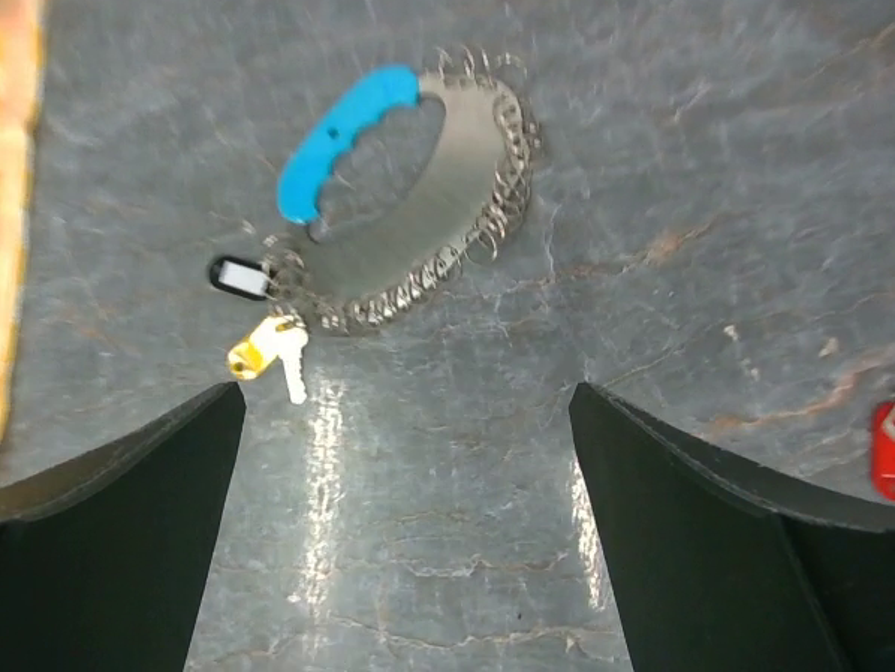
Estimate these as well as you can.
Which way should I push the red tag seen at [883, 421] to get it farther from the curved blue tag seen at [391, 87]: left or right, from the camera's view?
right

As a shutter curtain closes across the frame starting from the left, which is hidden last, the curved blue tag seen at [391, 87] or the red tag seen at [883, 421]?
the red tag

